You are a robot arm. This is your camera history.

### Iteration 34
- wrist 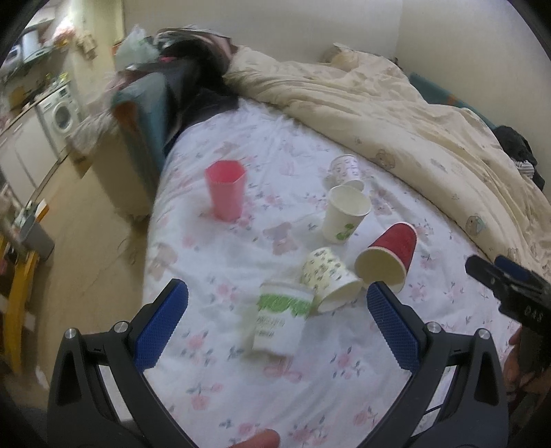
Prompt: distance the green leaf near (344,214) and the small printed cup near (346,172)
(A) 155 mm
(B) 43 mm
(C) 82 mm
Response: (A) 155 mm


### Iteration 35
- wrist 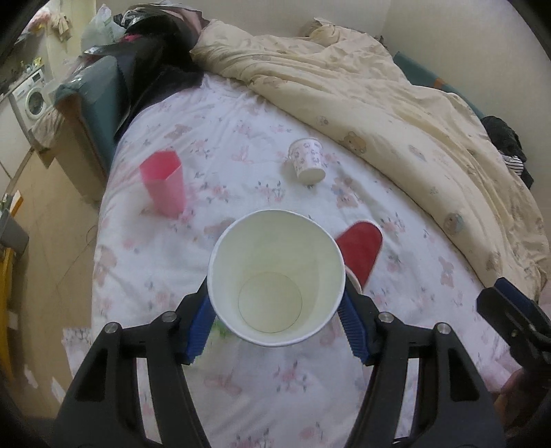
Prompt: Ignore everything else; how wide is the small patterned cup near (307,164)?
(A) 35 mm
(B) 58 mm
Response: (B) 58 mm

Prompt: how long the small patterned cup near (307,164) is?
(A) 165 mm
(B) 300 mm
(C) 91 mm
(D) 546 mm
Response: (C) 91 mm

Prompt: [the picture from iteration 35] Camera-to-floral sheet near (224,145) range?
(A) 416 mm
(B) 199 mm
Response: (A) 416 mm

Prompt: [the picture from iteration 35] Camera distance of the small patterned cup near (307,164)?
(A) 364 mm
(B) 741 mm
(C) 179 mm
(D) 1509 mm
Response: (A) 364 mm

